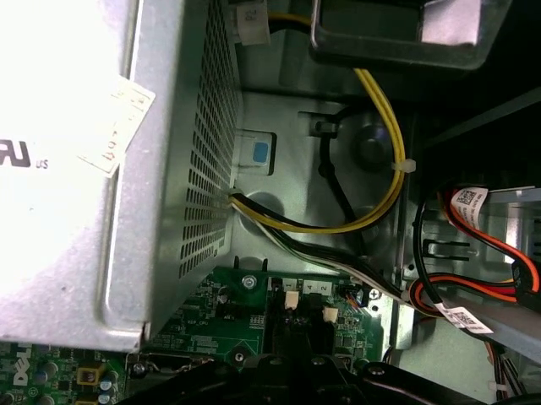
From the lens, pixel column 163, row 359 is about 19 cm away.
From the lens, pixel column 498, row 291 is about 14 cm away.
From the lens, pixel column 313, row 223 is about 21 cm away.
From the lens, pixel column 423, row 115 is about 20 cm away.
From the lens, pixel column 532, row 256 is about 20 cm away.
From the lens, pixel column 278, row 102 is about 21 cm away.
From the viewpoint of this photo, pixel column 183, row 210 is 7 cm away.
